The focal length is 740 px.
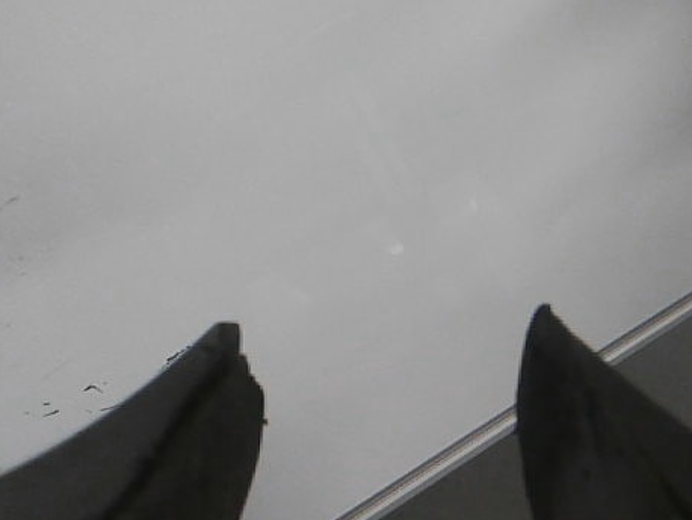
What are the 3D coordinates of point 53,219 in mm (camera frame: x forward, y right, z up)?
(294, -112, 16)

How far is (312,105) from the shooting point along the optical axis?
1.035 ft

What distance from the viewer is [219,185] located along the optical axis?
1.035ft

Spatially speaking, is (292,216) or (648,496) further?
(292,216)

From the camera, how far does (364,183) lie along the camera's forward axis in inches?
13.49

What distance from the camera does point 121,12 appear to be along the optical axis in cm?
27.1

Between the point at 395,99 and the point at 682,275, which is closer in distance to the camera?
the point at 395,99

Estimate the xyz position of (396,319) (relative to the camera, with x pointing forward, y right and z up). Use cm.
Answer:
(38.3, 2.6, -3.1)

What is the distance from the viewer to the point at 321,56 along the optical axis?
0.307 metres

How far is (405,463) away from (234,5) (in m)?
0.263

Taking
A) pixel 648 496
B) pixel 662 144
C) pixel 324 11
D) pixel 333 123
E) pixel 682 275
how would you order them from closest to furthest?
pixel 648 496 → pixel 324 11 → pixel 333 123 → pixel 662 144 → pixel 682 275

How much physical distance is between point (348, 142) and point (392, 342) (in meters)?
0.114

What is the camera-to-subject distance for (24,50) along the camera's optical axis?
0.265m

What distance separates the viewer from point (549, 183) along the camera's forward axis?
0.380 metres

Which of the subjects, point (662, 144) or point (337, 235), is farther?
point (662, 144)

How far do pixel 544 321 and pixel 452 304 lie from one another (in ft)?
0.898

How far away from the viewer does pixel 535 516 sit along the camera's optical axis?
0.109 m

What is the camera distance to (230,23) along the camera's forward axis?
28.7cm

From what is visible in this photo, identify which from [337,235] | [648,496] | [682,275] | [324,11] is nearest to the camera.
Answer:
[648,496]

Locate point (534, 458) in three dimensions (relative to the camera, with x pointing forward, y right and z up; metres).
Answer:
(0.108, 0.027, -0.029)

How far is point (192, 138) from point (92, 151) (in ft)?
0.123

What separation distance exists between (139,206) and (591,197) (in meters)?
0.232

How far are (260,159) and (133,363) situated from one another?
4.14 inches
